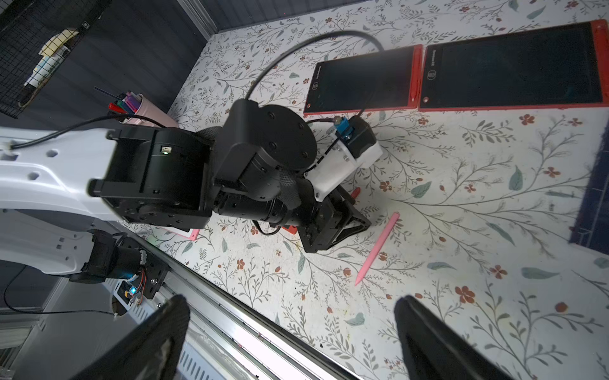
the pink stylus distance along gripper axis (meters) ... 0.194
the pink stylus horizontal offset from tool tip (meters; positive means left) ... -0.131
